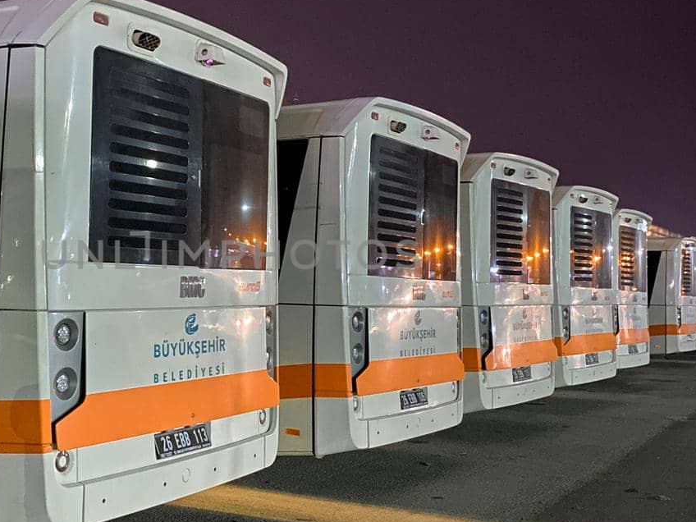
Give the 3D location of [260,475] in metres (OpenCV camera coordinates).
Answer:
(-0.81, 1.98, 8.76)

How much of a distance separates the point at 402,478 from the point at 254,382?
10.1 ft

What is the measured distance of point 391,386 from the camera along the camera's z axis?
8219mm

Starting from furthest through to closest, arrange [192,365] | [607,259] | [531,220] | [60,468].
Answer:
[607,259], [531,220], [192,365], [60,468]

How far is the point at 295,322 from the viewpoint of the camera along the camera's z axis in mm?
7807

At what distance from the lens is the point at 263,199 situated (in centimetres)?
647

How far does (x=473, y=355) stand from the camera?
10581mm

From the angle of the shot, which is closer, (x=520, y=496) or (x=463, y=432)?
(x=520, y=496)

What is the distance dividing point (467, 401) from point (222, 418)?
204 inches

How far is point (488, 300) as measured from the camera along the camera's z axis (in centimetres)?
1080

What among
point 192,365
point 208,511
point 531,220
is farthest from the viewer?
point 531,220

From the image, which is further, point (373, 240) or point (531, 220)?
point (531, 220)

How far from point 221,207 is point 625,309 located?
12315 millimetres

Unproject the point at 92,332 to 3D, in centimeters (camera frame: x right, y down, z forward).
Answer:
(-130, 37, 472)

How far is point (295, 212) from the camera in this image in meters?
7.85

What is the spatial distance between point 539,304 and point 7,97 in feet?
28.2

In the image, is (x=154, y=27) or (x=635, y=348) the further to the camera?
(x=635, y=348)

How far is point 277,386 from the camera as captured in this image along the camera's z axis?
6536 millimetres

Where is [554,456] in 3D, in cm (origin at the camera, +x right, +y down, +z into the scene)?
(212, 203, 1024)

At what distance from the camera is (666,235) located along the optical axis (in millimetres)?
26981

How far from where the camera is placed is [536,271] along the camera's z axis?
11997mm

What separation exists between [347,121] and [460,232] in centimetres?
322

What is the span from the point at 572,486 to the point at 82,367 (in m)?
5.38
